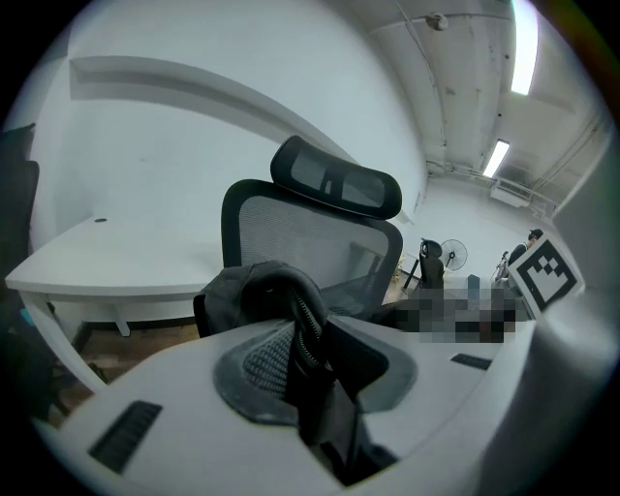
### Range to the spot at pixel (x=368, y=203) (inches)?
That's 15.3 inches.

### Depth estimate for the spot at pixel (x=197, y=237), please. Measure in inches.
Close to 26.9 inches.

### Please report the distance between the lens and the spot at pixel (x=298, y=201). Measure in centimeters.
Maybe 35.1 centimeters.

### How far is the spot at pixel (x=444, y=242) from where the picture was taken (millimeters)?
I'd say 3179 millimeters.

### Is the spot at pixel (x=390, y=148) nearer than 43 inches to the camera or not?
no

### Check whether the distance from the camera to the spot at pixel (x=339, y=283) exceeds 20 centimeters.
yes

